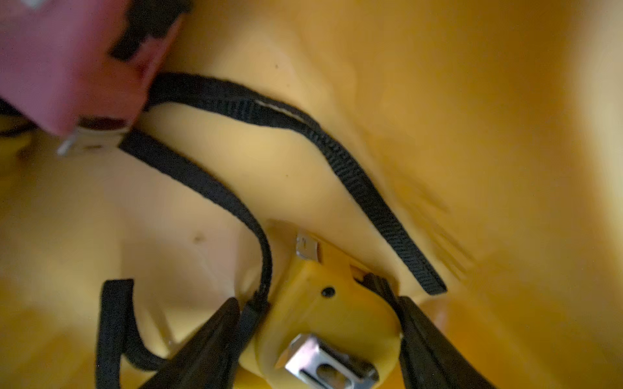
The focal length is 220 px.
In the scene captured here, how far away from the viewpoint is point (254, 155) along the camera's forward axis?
75 millimetres

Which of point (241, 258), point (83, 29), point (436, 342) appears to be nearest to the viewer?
point (83, 29)

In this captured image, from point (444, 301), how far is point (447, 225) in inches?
1.41

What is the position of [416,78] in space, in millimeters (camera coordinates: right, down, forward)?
(33, -33, 70)

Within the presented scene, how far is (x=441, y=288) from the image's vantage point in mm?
93

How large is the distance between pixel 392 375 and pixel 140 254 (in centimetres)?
10.7

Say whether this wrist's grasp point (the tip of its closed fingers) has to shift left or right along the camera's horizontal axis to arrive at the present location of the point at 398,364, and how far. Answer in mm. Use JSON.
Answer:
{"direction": "right", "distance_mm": 32}

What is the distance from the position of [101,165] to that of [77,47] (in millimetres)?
47

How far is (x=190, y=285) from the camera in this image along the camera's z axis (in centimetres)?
9.1

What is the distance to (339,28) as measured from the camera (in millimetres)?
65

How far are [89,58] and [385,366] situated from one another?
11.2 centimetres

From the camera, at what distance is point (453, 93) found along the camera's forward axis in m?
0.072

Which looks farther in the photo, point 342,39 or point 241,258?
point 241,258

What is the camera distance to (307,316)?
70 mm

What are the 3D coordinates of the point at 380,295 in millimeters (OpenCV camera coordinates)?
(23, 36, 78)

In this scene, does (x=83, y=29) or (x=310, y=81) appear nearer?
(x=83, y=29)

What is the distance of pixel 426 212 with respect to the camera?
84 mm

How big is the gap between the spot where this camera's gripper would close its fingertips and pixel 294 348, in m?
0.025

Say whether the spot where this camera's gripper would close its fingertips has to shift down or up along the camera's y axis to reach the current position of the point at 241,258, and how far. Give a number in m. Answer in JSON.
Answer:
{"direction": "up", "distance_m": 0.024}

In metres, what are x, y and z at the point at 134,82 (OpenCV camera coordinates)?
(-0.046, -0.025, 0.055)

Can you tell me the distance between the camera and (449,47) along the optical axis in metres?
0.067

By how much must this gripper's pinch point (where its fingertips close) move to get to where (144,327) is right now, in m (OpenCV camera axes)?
(-0.077, 0.008, 0.002)

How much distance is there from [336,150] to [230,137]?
35 millimetres

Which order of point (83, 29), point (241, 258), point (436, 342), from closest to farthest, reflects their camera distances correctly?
point (83, 29) < point (436, 342) < point (241, 258)

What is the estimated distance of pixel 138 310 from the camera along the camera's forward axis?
0.095 m

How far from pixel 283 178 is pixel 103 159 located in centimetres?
6.1
